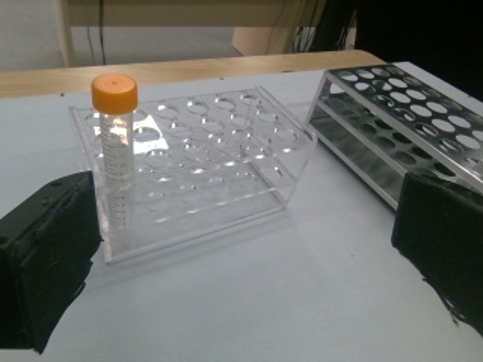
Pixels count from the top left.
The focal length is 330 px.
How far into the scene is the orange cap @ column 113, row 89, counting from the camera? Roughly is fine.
About 15 centimetres
